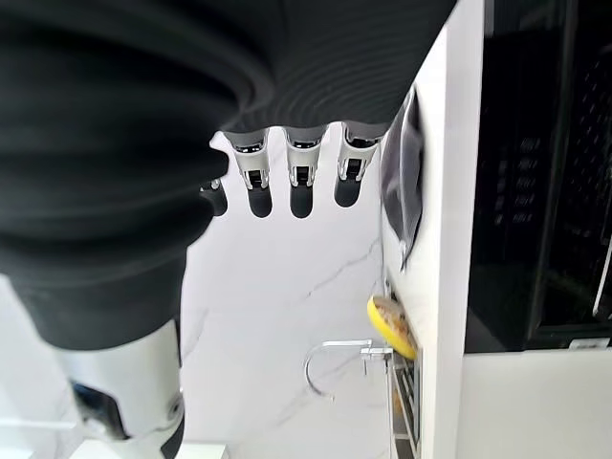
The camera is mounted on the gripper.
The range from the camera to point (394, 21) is 7 centimetres.
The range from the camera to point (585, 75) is 36 centimetres.
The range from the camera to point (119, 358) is 6 centimetres.
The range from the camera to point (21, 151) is 4 centimetres.
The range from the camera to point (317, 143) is 16 centimetres.
